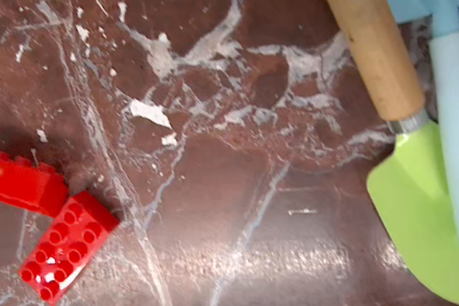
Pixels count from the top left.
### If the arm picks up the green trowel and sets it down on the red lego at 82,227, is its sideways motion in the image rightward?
No.

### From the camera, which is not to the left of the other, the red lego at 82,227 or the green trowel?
The green trowel.

